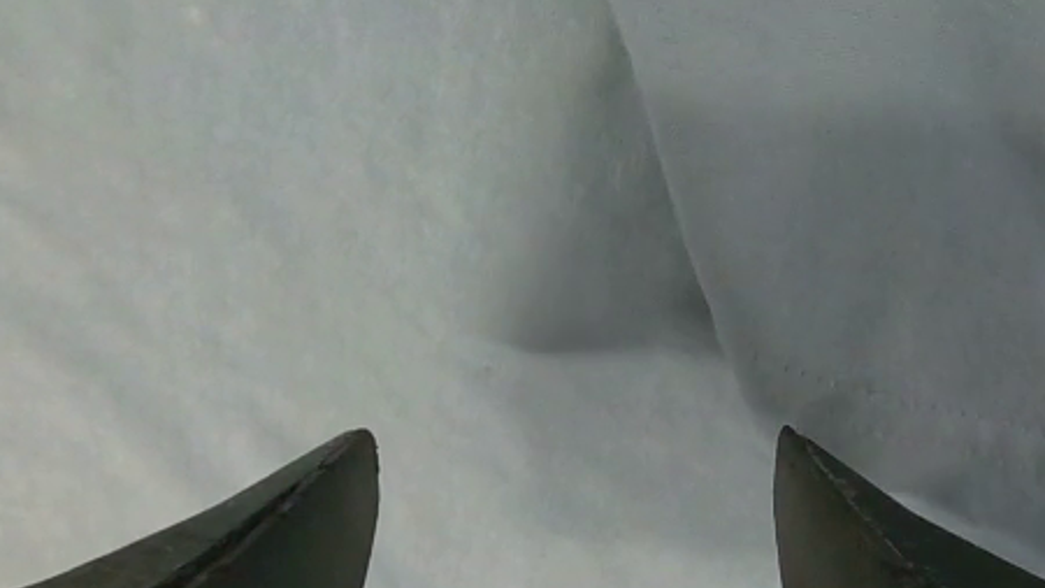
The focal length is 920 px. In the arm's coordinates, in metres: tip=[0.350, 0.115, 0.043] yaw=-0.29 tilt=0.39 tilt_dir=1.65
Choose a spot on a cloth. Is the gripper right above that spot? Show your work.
Cloth: at (505, 128)
Going straight down, the gripper lands at: (599, 360)
Gap right in the image: about -0.016 m
Gap up in the image: about 0.044 m
Image right, in the arm's axes = (cos(yaw), sin(yaw)) = (cos(-0.29), sin(-0.29)) = (0.958, -0.286)
Image up, in the arm's axes = (-sin(yaw), cos(yaw)) = (0.286, 0.958)
Move = gap right * image right + gap up * image up = -0.016 * (0.958, -0.286) + 0.044 * (0.286, 0.958) = (-0.003, 0.047) m
New position = tip + move = (0.350, 0.115) + (-0.003, 0.047) = (0.347, 0.162) m
Length of the move = sqrt((-0.003)^2 + 0.047^2) = 0.047 m
Lined up (within 0.02 m)? 0.047 >= 0.02, so no
